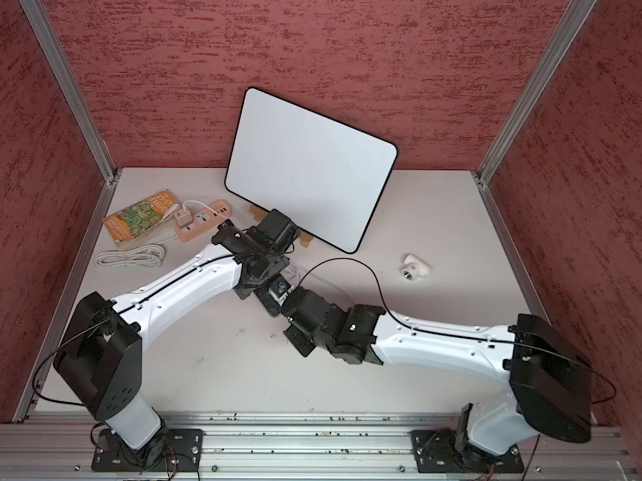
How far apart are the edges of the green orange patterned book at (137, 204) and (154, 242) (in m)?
0.134
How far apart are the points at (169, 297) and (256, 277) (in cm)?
16.2
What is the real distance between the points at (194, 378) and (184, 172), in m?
0.623
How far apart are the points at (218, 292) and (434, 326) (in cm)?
30.0
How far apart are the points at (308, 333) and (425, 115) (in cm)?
75.0
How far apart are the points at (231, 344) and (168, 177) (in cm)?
57.1
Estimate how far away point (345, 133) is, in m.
0.895
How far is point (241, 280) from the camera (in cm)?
58.8
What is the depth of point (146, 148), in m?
1.197
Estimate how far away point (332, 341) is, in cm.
61.1
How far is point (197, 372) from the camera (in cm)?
85.8
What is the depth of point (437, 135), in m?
1.169
